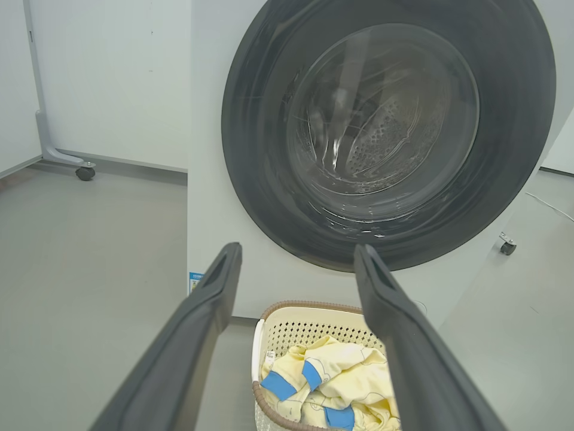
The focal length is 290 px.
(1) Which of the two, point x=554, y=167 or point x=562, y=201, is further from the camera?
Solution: Point x=554, y=167
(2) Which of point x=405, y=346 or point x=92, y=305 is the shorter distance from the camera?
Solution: Point x=405, y=346
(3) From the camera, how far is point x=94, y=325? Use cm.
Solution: ~62.4 cm
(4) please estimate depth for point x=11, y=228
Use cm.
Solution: ~86.7 cm
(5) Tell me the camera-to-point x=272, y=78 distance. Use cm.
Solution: ~42.2 cm
